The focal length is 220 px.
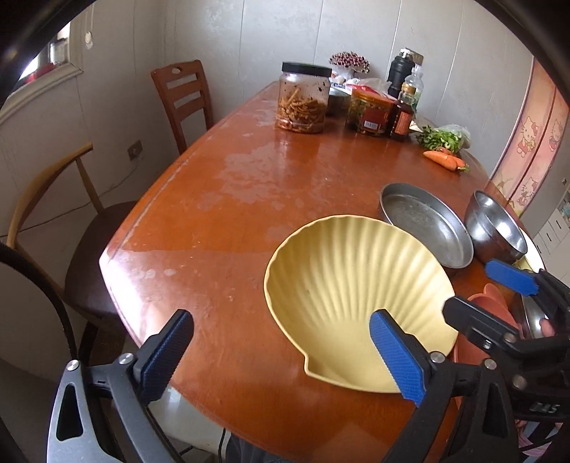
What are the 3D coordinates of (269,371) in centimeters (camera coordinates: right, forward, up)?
(-0.9, 12.7, -8.0)

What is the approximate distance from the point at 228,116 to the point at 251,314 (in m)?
0.45

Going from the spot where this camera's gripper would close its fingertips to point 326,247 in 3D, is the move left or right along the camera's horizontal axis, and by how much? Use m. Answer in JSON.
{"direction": "right", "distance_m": 0.035}

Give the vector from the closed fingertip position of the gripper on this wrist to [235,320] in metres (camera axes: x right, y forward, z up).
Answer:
(-0.033, 0.018, -0.016)

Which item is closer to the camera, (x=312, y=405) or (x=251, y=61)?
(x=312, y=405)

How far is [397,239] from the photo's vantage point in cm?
17.6

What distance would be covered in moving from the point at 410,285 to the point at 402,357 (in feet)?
0.36

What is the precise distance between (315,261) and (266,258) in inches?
1.65

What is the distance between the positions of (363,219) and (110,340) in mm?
1122

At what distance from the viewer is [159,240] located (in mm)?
186

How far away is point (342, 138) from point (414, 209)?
0.711ft

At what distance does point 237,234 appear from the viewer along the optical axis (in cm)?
19.9

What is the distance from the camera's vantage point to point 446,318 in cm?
9.5

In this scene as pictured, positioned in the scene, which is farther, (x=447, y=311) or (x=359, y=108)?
(x=359, y=108)

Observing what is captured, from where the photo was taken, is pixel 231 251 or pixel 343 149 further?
pixel 343 149

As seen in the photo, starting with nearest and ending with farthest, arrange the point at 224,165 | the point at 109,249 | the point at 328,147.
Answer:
the point at 109,249 → the point at 224,165 → the point at 328,147

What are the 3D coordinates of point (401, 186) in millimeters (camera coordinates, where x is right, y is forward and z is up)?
(157, 252, 82)

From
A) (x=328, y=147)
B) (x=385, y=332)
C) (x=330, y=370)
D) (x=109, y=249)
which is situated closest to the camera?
(x=385, y=332)

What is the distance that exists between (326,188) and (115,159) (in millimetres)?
1043

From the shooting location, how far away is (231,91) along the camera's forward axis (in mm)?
985

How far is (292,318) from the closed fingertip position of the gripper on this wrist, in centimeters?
1.4

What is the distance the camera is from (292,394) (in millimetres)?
118

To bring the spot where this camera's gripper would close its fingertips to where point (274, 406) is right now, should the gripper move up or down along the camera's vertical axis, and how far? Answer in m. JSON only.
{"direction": "down", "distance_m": 0.064}

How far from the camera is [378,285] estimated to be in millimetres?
166

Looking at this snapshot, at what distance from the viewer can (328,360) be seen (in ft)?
0.41

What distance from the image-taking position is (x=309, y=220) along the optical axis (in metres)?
0.22

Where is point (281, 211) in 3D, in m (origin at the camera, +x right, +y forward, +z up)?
(-0.001, 0.224, 0.038)
